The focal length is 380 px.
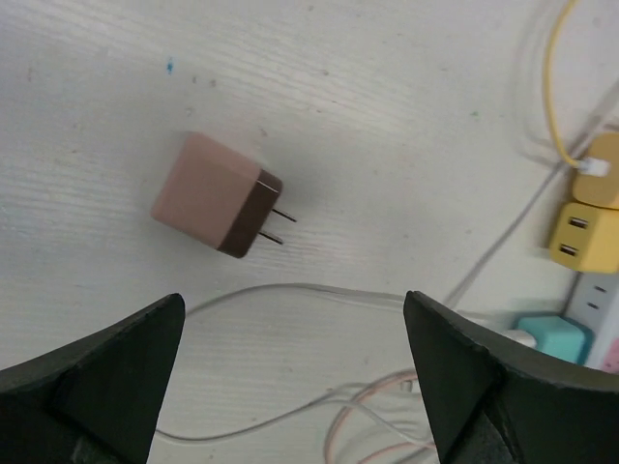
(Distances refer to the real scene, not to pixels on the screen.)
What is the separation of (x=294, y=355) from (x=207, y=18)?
0.591ft

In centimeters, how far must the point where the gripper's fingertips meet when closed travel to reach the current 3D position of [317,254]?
6.2

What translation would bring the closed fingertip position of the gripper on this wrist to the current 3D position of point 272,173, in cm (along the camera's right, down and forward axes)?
(-1.3, -5.5, 3.8)

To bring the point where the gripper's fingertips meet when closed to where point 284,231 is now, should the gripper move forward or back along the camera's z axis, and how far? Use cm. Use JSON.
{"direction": "forward", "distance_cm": 5.0}

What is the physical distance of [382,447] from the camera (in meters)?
0.277

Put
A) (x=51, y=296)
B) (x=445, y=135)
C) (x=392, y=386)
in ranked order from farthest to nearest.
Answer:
(x=392, y=386)
(x=445, y=135)
(x=51, y=296)

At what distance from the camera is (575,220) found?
9.04 inches

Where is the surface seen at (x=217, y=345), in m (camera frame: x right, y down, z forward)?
(-0.055, 0.061, 0.209)

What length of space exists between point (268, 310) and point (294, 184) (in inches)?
2.86

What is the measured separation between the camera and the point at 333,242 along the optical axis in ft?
0.685

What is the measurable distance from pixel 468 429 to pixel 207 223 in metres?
0.119

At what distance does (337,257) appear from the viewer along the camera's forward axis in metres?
0.212

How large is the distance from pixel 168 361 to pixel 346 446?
18.4cm

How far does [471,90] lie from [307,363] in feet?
0.602

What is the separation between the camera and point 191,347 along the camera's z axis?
0.205m

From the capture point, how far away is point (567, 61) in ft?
0.704

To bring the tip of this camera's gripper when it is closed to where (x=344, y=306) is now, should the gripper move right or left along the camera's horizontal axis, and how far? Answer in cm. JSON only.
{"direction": "right", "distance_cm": 2.5}

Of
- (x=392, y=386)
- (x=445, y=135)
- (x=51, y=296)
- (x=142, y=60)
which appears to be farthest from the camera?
(x=392, y=386)

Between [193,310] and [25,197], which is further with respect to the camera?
[193,310]

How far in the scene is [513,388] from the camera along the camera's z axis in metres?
0.071

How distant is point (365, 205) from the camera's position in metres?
0.207

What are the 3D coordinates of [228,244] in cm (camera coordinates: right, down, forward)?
(-3.8, 0.4, 16.3)

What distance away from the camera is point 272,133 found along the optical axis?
7.10 inches

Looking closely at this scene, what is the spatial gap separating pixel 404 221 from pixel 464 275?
0.063 metres

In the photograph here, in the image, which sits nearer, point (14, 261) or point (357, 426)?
point (14, 261)

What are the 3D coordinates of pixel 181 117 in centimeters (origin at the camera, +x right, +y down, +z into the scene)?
(-6.0, -5.2, 16.7)

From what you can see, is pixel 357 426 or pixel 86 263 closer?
pixel 86 263
